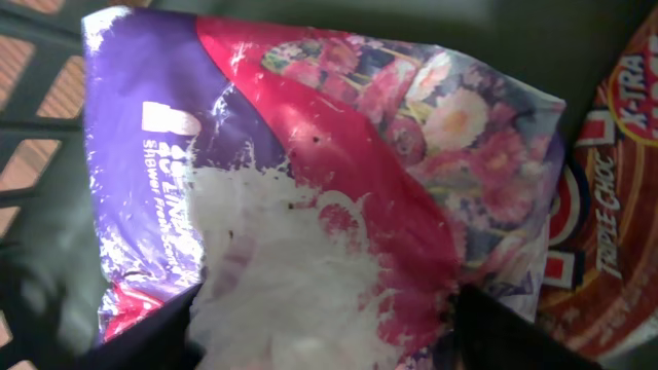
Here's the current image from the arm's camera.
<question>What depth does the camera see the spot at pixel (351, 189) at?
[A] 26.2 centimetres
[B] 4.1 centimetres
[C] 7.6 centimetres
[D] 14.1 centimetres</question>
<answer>C</answer>
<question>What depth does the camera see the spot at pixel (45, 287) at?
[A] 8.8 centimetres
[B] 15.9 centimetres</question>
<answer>B</answer>
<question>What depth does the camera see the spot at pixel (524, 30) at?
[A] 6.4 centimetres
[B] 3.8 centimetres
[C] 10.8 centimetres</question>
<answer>C</answer>
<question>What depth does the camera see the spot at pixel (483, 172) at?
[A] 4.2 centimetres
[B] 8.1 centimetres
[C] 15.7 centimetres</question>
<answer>B</answer>
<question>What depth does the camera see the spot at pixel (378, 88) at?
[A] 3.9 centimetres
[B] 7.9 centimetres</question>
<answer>B</answer>
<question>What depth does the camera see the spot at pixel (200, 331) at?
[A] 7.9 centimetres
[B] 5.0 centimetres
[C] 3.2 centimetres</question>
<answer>A</answer>
